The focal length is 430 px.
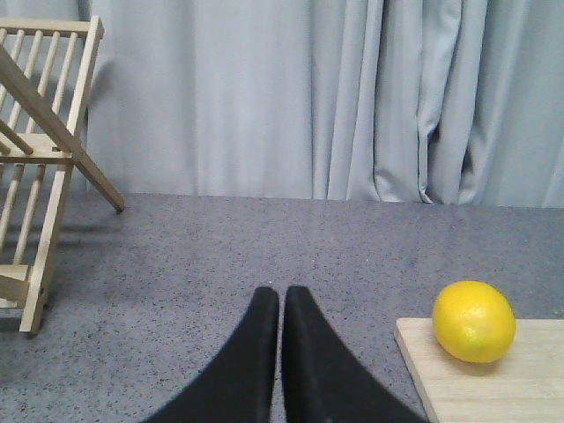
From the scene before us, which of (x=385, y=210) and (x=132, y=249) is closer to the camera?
(x=132, y=249)

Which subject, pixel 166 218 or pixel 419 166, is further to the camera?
pixel 419 166

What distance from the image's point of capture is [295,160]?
71.6 cm

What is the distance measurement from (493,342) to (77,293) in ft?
1.34

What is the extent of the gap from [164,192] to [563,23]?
2.207 ft

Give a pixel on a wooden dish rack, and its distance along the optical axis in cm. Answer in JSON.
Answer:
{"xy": [40, 167], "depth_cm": 47.9}

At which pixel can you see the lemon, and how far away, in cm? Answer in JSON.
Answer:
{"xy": [473, 321], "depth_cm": 35.2}

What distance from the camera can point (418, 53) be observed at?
2.088 feet

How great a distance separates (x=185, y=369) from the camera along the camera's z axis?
0.38 metres

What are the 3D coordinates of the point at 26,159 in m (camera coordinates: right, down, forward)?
(-0.267, -0.035, 0.459)

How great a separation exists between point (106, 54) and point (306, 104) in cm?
29.9

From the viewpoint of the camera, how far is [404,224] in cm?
67.1

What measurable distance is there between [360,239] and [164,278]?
0.28 meters

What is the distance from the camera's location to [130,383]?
36.6cm

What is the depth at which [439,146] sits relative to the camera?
71.1 cm

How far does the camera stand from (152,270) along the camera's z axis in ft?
1.71

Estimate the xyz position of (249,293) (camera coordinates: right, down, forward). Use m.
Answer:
(-0.037, 0.112, 0.487)

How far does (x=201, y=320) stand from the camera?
1.451 feet

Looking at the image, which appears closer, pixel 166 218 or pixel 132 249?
pixel 132 249
